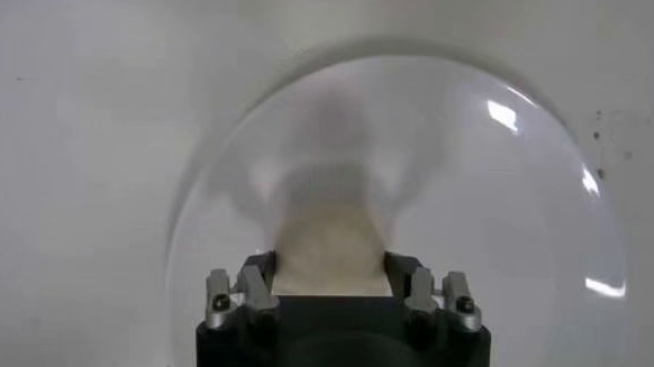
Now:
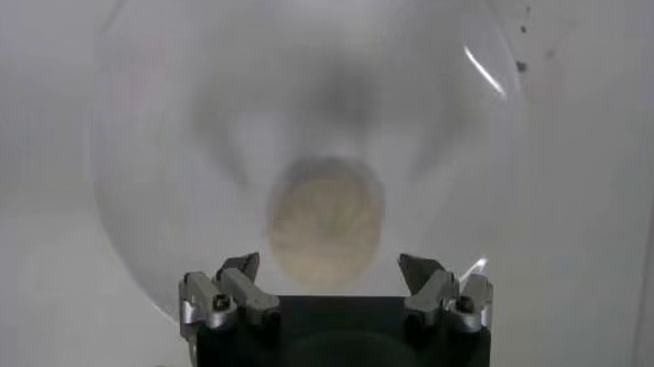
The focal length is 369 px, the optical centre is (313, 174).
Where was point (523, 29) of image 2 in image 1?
[595, 135]
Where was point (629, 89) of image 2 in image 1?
out of view
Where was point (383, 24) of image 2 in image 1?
[454, 156]
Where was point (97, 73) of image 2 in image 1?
[176, 247]
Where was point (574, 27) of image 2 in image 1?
[650, 129]
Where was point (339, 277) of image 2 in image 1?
out of view
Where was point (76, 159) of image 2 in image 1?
[155, 325]
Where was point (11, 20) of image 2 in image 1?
[90, 194]
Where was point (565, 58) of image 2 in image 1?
[645, 162]
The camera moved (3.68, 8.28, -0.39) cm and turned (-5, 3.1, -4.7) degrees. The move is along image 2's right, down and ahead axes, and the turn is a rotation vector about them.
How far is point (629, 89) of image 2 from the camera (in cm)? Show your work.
Same point in image 1: out of view, so can't triangulate
Depth: about 31.8 cm
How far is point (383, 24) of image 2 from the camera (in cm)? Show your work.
Same point in image 1: (454, 156)
Lens distortion: small
Corrected for the turn = (454, 156) rotated by (5, -3.1, 4.7) degrees = (435, 135)
Shift in y = 135 - 24 = 111 px
Pixels from centre = 135 - 174 = -39 px
Depth = (focal length * move down - pixels from centre * move ahead) / shift = (369 * 8.28 - (-39) * (-0.39)) / 111 = (3055.32 - 15.21) / 111 = 3040.11 / 111 = 27.4 cm
